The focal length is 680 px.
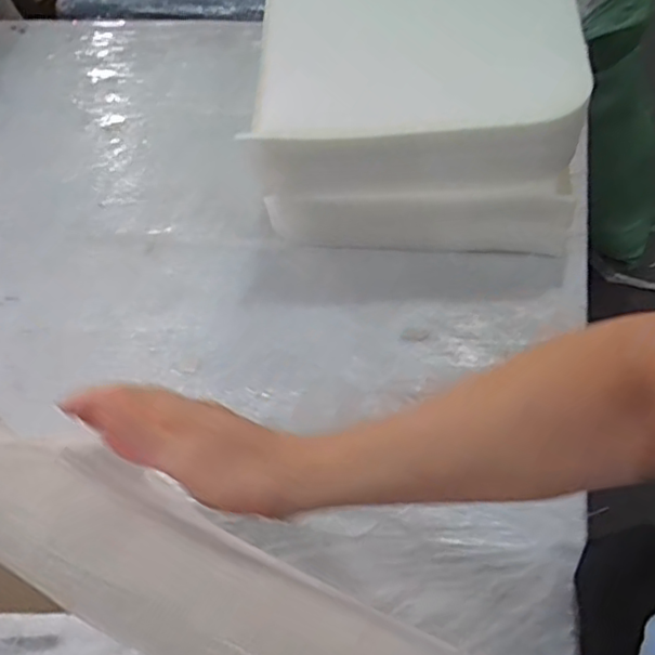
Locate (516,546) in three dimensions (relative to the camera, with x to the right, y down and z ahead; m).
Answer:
(0.211, 0.242, 0.763)

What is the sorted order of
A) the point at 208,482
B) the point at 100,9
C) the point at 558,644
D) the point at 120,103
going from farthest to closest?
the point at 100,9 > the point at 120,103 > the point at 558,644 > the point at 208,482

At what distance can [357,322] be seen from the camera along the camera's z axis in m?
0.922

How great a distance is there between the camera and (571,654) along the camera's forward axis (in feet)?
2.338

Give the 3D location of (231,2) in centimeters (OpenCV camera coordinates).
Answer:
(-18.3, -61.5, 126.1)

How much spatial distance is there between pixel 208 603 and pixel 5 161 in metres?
1.108

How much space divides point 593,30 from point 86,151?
34.76 inches

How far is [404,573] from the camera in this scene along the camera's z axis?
0.765 m

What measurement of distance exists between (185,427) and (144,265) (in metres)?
0.658

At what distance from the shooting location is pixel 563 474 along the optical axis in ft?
1.353

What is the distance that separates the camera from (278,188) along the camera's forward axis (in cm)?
87.4

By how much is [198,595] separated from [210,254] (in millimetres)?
703

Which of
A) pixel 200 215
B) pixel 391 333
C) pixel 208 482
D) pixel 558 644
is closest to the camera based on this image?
pixel 208 482

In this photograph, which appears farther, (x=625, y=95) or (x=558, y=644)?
(x=625, y=95)

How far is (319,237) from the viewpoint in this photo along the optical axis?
939 mm

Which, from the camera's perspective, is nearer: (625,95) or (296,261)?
(296,261)

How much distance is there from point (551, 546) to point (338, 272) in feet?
1.440

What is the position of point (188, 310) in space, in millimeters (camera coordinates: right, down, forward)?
(-193, -25, 960)

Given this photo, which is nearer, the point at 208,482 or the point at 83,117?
the point at 208,482

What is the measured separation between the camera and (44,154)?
122.4cm

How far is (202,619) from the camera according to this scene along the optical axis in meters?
0.360

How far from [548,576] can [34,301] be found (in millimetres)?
793

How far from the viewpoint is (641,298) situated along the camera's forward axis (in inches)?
61.58
